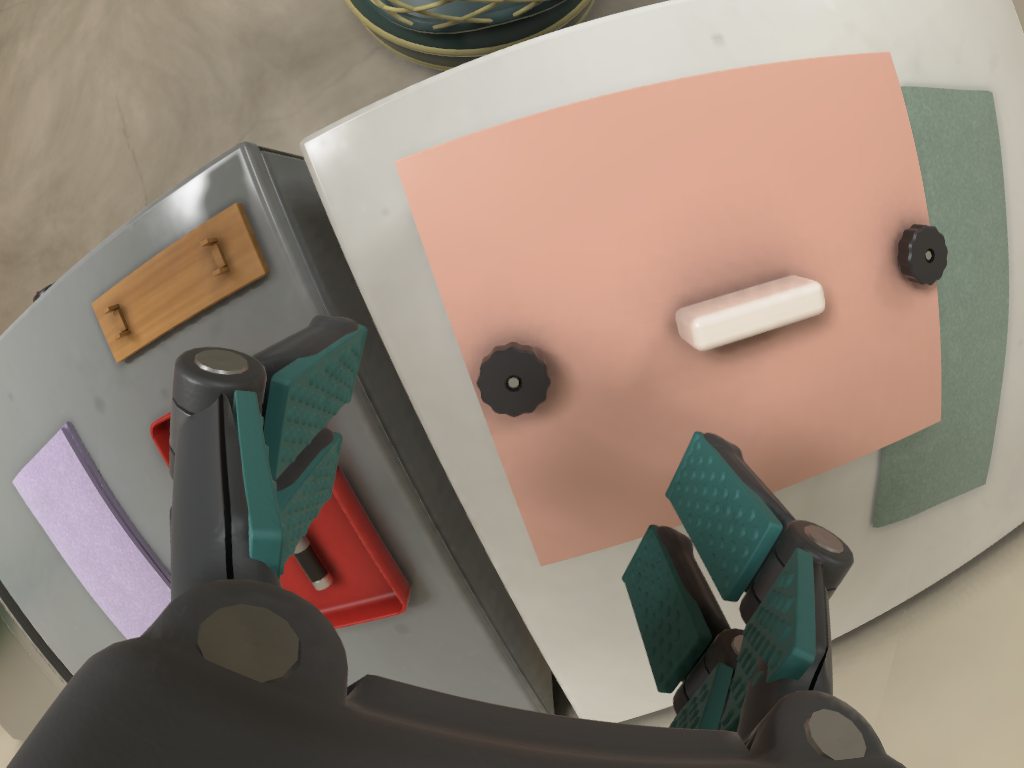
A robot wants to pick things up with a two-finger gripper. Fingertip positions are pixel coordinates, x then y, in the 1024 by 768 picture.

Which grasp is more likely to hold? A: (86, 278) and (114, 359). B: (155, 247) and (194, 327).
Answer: B

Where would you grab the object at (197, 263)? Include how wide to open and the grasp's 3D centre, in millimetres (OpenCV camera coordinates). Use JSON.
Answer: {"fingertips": [[154, 241], [194, 335]], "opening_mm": 72, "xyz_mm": [-229, -65, 302]}

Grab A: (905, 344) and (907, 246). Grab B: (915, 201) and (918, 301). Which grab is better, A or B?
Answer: B

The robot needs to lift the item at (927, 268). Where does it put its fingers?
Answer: [[909, 303], [917, 201]]

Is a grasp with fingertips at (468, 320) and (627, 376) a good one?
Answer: No

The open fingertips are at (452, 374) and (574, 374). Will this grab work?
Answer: Yes

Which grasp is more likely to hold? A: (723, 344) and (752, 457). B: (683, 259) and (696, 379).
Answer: B

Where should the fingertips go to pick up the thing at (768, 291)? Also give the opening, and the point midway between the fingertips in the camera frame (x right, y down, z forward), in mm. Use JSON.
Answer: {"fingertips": [[733, 264], [749, 347]], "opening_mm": 36, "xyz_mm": [95, -32, 202]}

